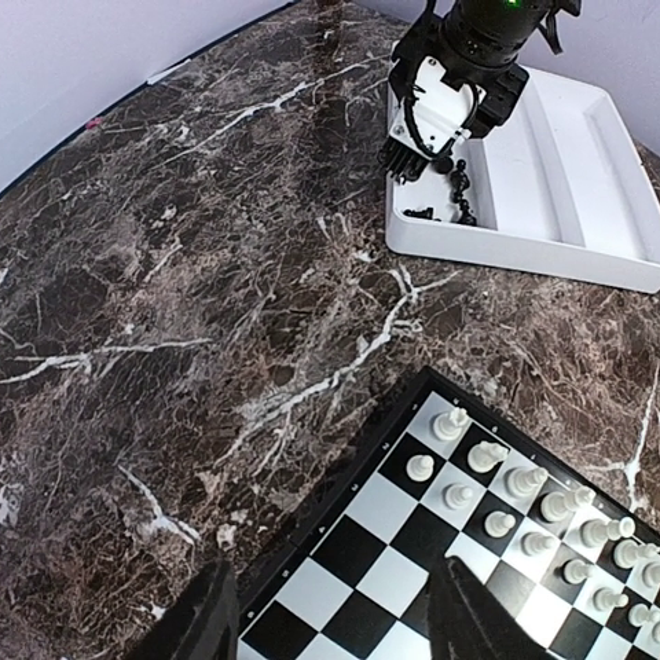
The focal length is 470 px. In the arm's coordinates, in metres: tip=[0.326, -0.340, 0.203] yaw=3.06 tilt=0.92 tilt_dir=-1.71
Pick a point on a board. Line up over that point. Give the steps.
Board: at (344, 597)
Going straight down, the gripper lands at: (311, 572)
Gap right in the picture ≈ 0.018 m
Gap up in the picture ≈ -0.016 m
Picture right, in the arm's axes = (cos(yaw), sin(yaw)) = (cos(3.06), sin(3.06)) = (-0.997, 0.082)
Picture up, in the arm's axes = (-sin(yaw), cos(yaw)) = (-0.082, -0.997)
Move = gap right × picture right + gap up × picture up = 0.018 × (-0.997, 0.082) + (-0.016) × (-0.082, -0.997) = (-0.017, 0.017) m
Goal = tip + move = (0.326, -0.340) + (-0.017, 0.017) = (0.309, -0.323) m
Distance to move = √((-0.017)² + 0.017²) = 0.024 m
Already lined up (within 0.02 m)? 0.024 ≥ 0.02, so no
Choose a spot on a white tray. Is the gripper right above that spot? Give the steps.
White tray: at (561, 198)
Going straight down, the gripper lands at: (311, 572)
Gap right in the picture ≈ 0.223 m
Gap up in the picture ≈ 0.286 m
Picture right, in the arm's axes = (cos(yaw), sin(yaw)) = (cos(3.06), sin(3.06)) = (-0.997, 0.082)
Picture up, in the arm's axes = (-sin(yaw), cos(yaw)) = (-0.082, -0.997)
Move = gap right × picture right + gap up × picture up = 0.223 × (-0.997, 0.082) + 0.286 × (-0.082, -0.997) = (-0.246, -0.267) m
Goal = tip + move = (0.326, -0.340) + (-0.246, -0.267) = (0.080, -0.607) m
Distance to move = √((-0.246)² + (-0.267)²) = 0.363 m
Lined up (within 0.02 m)? 0.363 ≥ 0.02, so no
